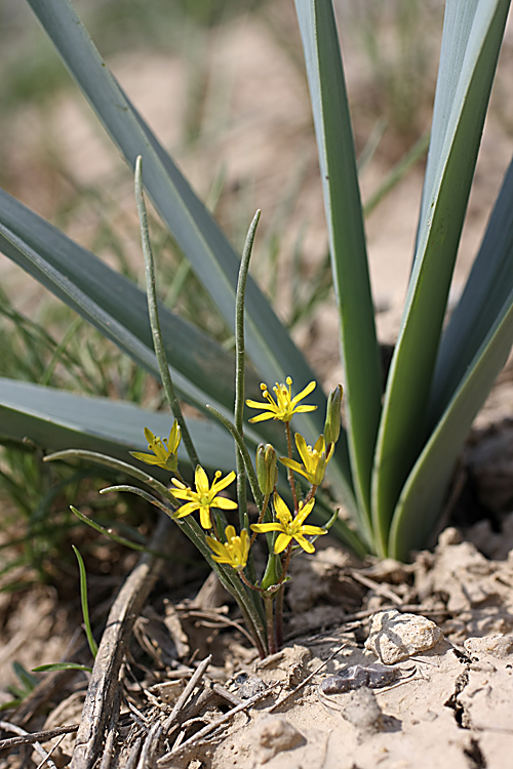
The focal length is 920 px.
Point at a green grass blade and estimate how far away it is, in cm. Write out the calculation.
Pixel: (85, 603)
Opposite edges: (73, 544), (93, 658)
Apparent size = √((93 - 73)² + (658 - 544)²) = 116 px
Actual size ≈ 3.6 cm
Depth = focal length × actual size / apparent size = 920 × 3.6 / 116 = 28.6 cm
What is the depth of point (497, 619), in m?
0.299
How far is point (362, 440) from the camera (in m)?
0.326
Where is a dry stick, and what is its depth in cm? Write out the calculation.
Pixel: (306, 681)
Opposite edges: (267, 712), (346, 644)
Apparent size = √((346 - 267)² + (712 - 644)²) = 104 px
Actual size ≈ 3.0 cm
Depth = focal length × actual size / apparent size = 920 × 3.0 / 104 = 26.5 cm
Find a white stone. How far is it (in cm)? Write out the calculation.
Pixel: (400, 636)
Opposite edges: (367, 638), (441, 633)
Apparent size = √((441 - 367)² + (638 - 633)²) = 74 px
Actual size ≈ 2.2 cm
Depth = focal length × actual size / apparent size = 920 × 2.2 / 74 = 27.4 cm
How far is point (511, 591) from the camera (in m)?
0.314
